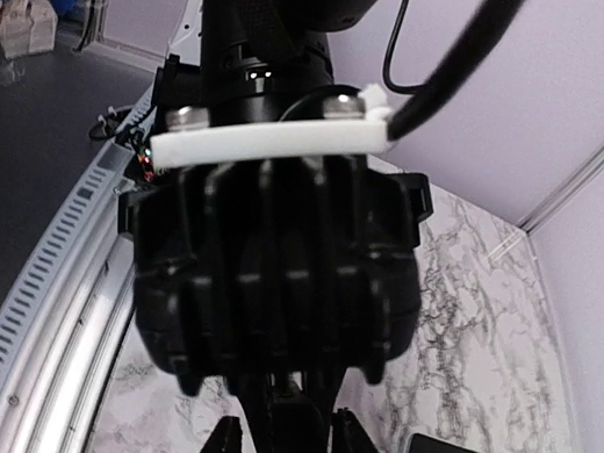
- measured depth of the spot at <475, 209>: 78.8 cm.
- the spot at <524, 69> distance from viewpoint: 61.5 cm.
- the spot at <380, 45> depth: 62.1 cm.
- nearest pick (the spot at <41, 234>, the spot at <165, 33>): The spot at <41, 234>.
